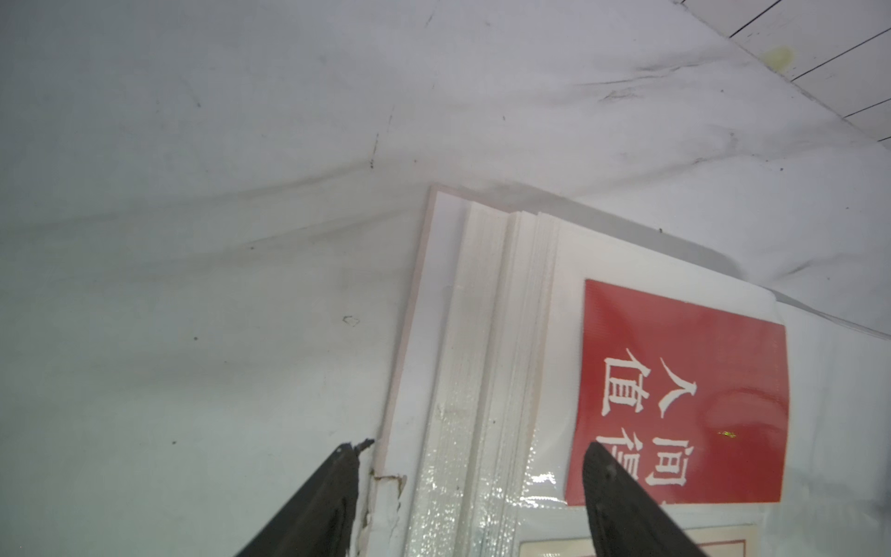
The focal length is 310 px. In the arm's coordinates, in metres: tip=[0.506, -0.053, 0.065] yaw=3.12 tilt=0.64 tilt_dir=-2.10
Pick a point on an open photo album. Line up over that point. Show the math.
Open photo album: pixel (481, 314)
Going straight down, the gripper lands at: (421, 407)
Offset right in the picture ~ 0.029 m
Offset up in the picture ~ 0.039 m
Picture right, in the arm's axes = (cos(yaw), sin(yaw)) = (cos(3.12), sin(3.12)) = (-1.000, 0.022)
Picture up, in the arm's axes = (-sin(yaw), cos(yaw)) = (-0.022, -1.000)
Move = offset right * picture right + offset up * picture up = 0.029 * (-1.000, 0.022) + 0.039 * (-0.022, -1.000) = (-0.030, -0.038) m
Target = tip + move = (0.506, -0.053) + (-0.030, -0.038) = (0.476, -0.091) m
Length of the move = sqrt((-0.030)**2 + (-0.038)**2) = 0.048 m
Lined up to begin with (within 0.02 m)? 0.048 >= 0.02, so no
